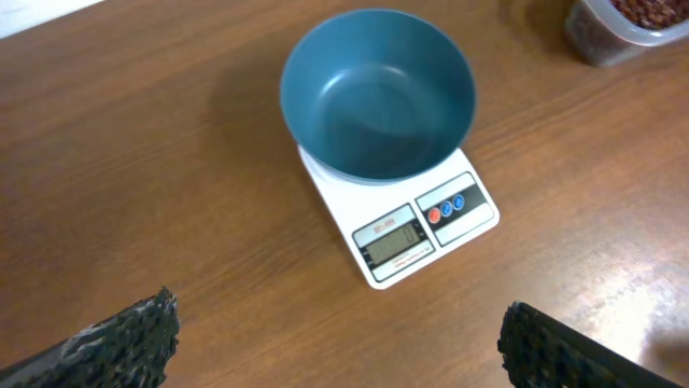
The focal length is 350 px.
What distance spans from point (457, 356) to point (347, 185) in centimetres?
19.6

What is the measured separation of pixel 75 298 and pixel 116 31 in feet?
1.063

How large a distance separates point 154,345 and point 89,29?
514 mm

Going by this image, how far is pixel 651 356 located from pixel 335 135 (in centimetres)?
37.7

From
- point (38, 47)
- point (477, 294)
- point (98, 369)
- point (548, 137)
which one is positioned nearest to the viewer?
point (98, 369)

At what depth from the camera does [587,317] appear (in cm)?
34.6

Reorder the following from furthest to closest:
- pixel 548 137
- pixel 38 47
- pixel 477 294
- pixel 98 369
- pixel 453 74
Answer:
1. pixel 38 47
2. pixel 548 137
3. pixel 477 294
4. pixel 453 74
5. pixel 98 369

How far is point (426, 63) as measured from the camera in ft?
1.123

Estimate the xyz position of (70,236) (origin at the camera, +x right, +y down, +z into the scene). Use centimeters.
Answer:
(-28.9, 4.4, 36.3)

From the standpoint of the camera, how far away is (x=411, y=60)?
352 millimetres

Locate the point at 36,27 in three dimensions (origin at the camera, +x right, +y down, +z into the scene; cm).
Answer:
(-39.2, -21.2, 43.9)

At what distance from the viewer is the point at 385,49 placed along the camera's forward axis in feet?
1.156

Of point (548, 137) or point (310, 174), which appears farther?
point (548, 137)

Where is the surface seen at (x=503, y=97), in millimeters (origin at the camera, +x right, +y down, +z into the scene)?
(189, -116, 417)

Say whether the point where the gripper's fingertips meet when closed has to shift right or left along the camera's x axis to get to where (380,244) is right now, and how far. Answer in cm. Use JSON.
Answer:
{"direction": "right", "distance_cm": 3.6}

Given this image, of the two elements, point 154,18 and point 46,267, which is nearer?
point 46,267

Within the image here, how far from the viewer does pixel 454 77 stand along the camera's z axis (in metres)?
0.320

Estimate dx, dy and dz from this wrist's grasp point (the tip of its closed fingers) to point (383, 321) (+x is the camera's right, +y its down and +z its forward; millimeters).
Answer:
(39, 91, 247)

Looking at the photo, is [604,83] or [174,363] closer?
[174,363]

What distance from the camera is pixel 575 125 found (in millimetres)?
407

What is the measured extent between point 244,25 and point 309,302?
1.146ft

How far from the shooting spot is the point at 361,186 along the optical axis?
35.5cm

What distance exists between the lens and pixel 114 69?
423 millimetres

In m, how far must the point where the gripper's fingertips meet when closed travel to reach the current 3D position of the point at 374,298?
0.265

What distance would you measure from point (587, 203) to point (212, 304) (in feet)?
1.347

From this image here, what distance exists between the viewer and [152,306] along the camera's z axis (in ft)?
0.278

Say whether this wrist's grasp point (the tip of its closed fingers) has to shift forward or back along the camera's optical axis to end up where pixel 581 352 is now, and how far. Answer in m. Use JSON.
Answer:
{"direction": "back", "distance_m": 0.027}
